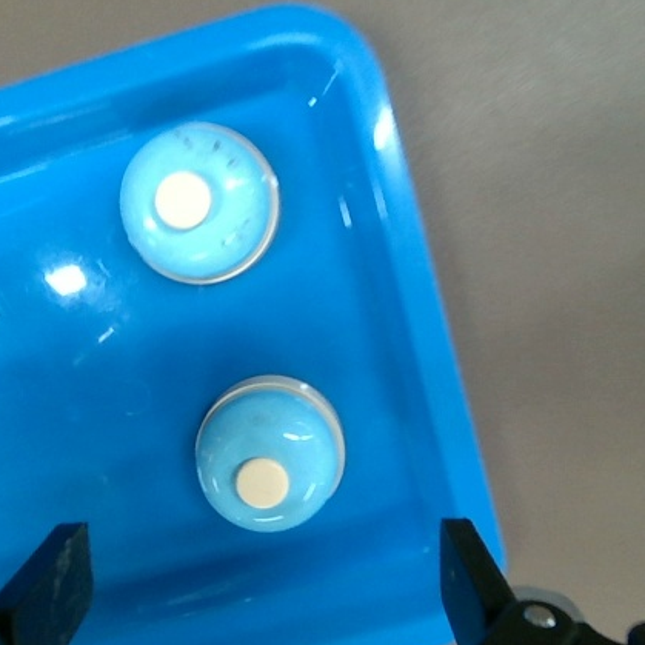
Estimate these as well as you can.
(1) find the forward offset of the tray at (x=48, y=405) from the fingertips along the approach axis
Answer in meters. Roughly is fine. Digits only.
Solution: 0.11
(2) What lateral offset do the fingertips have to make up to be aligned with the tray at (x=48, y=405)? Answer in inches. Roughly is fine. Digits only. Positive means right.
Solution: -4
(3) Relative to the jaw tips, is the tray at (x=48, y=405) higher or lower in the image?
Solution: higher
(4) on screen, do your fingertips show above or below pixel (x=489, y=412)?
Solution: below
